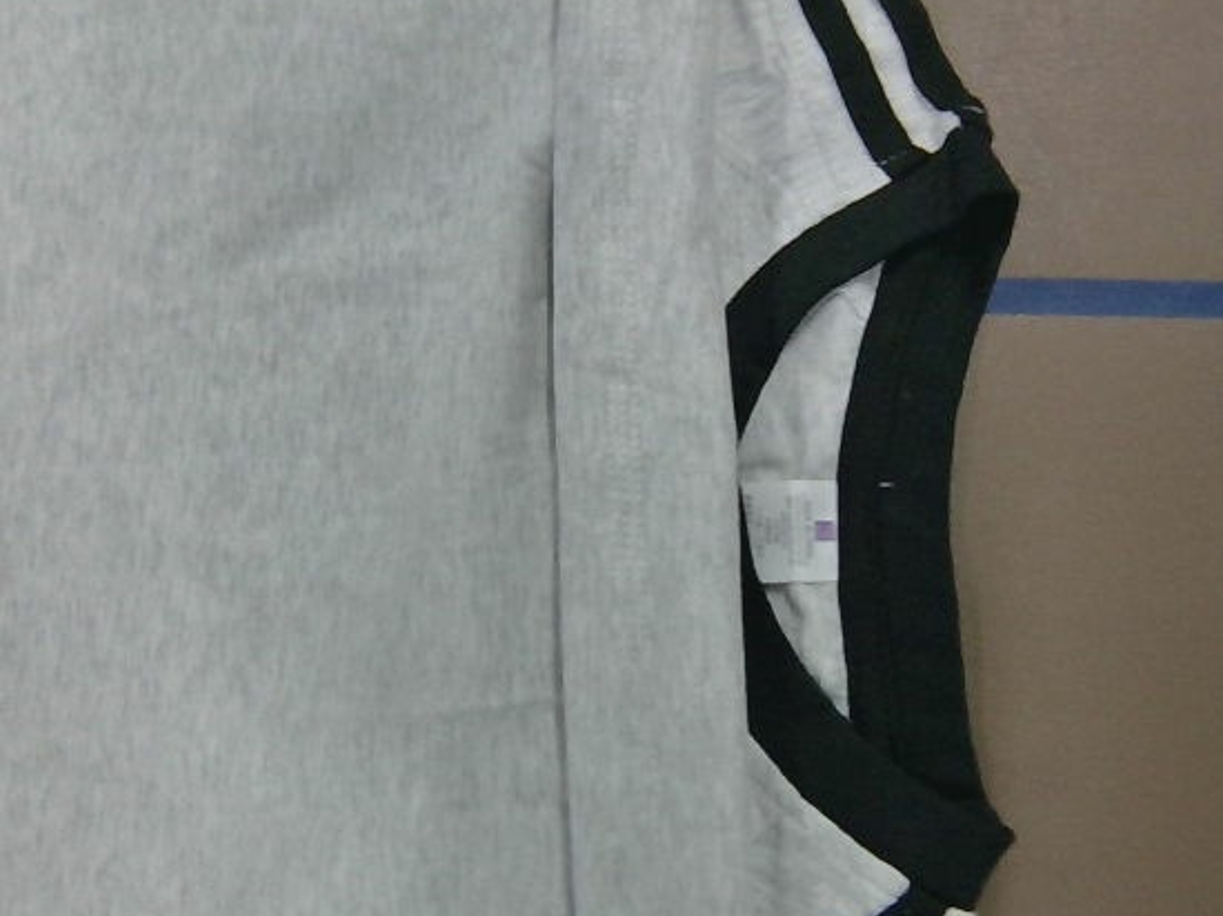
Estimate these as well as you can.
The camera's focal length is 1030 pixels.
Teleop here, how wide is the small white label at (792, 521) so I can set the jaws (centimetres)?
2.2 cm
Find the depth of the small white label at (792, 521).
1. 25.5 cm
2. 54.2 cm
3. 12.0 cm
1
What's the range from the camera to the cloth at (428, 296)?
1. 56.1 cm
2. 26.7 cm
2
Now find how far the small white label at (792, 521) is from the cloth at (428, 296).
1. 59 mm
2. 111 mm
2
